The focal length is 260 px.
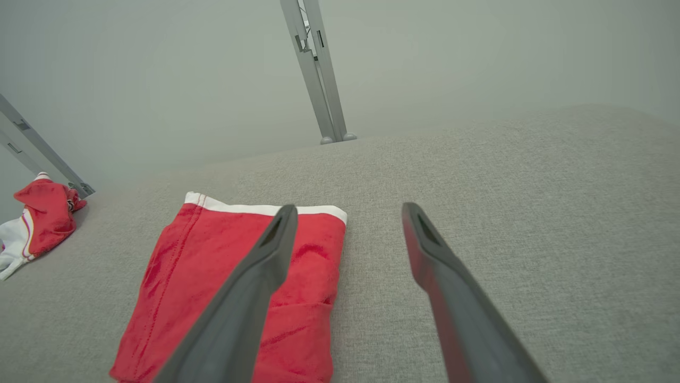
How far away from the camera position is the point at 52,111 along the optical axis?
78.9cm

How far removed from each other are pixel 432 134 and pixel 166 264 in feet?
1.209

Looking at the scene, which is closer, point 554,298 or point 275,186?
point 554,298

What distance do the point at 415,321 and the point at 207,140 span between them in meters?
0.804

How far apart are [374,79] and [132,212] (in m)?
0.569

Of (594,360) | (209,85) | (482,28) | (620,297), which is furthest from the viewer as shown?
(209,85)

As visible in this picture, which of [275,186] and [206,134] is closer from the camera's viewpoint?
[275,186]

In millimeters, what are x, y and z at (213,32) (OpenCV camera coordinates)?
(-296, -373, 609)

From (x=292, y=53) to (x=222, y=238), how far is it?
53.5 centimetres

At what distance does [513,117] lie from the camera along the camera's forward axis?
0.395 m

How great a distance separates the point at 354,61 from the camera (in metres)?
0.623

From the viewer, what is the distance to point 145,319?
193 mm

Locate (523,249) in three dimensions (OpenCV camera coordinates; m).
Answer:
(0.154, 0.049, 0.216)

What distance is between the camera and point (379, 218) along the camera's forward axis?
27.5cm

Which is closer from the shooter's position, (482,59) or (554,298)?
(554,298)

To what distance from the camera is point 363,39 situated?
59.1 cm

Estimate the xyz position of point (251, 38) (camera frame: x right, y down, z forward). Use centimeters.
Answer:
(-20.7, -35.9, 61.2)

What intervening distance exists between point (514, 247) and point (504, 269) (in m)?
0.026

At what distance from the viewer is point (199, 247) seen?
230 mm

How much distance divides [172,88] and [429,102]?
689mm

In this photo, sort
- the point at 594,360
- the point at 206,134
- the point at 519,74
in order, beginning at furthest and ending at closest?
1. the point at 206,134
2. the point at 519,74
3. the point at 594,360

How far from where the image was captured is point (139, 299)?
8.04 inches

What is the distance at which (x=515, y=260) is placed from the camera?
0.688ft
